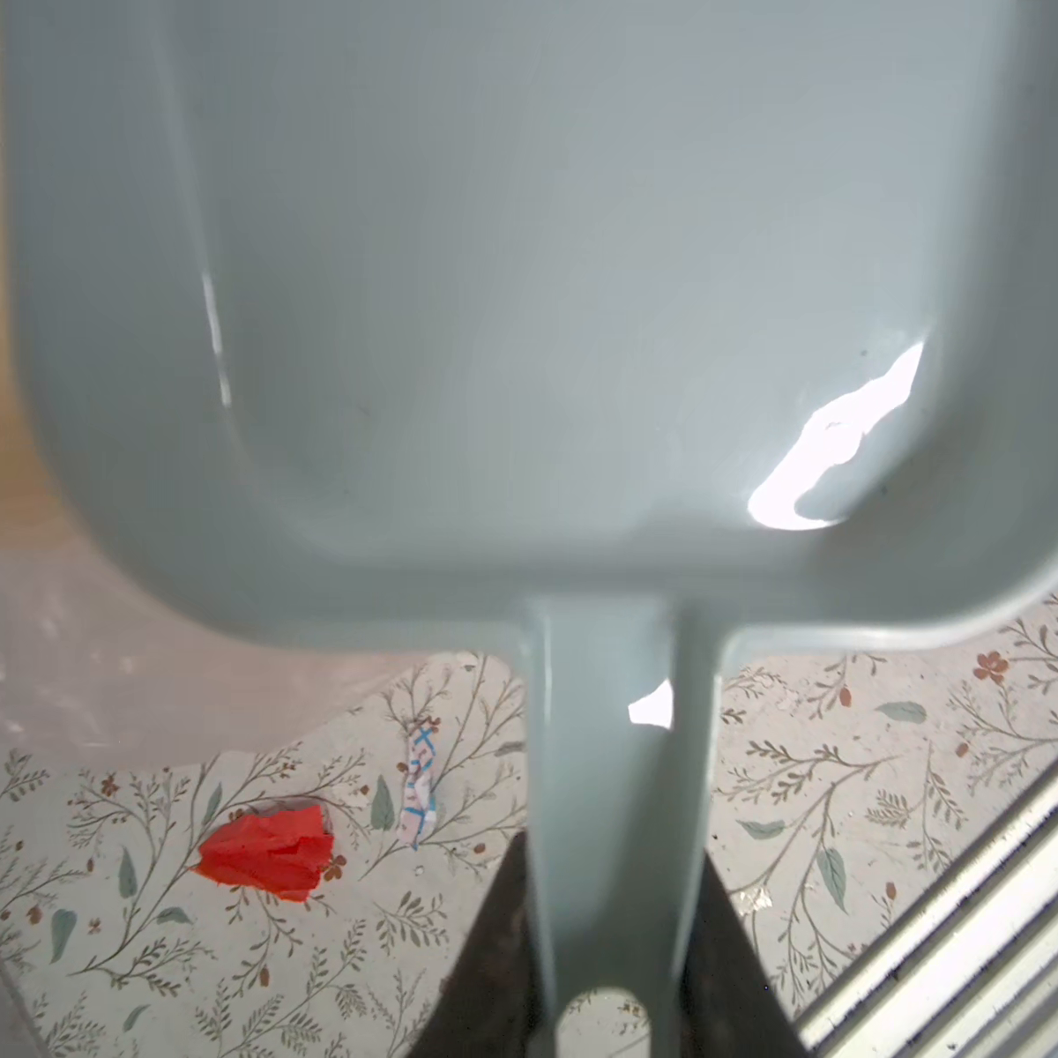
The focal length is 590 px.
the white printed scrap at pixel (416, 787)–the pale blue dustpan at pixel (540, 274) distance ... 15.6 inches
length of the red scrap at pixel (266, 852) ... 3.4 inches
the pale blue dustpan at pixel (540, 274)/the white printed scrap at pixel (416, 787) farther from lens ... the white printed scrap
